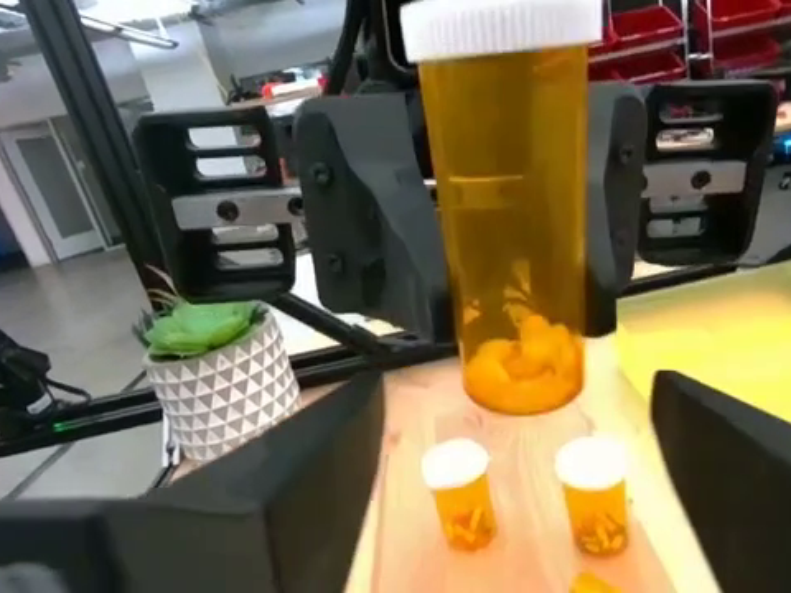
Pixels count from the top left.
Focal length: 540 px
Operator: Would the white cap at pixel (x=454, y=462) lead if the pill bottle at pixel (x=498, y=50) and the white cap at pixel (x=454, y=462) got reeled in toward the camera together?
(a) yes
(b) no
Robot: b
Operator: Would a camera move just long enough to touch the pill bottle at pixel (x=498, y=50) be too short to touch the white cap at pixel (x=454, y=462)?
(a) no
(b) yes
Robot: b
